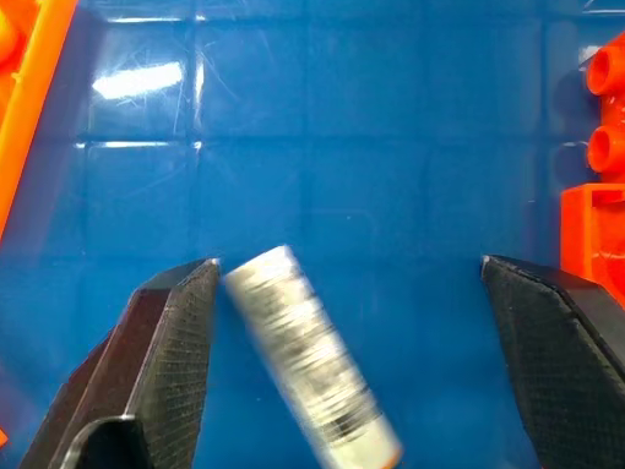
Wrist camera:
camera depth of the point at (239, 145): 11.3 cm
the battery near (311, 366) depth (from camera): 9.8 cm
closest to lens, the point at (545, 330) or the point at (436, 426): the point at (545, 330)
depth to the point at (271, 109): 11.4 cm
the point at (494, 121) / the battery near (311, 366) distance: 6.9 cm
distance camera to the point at (18, 195): 10.7 cm
estimated depth of the point at (568, 183): 11.2 cm
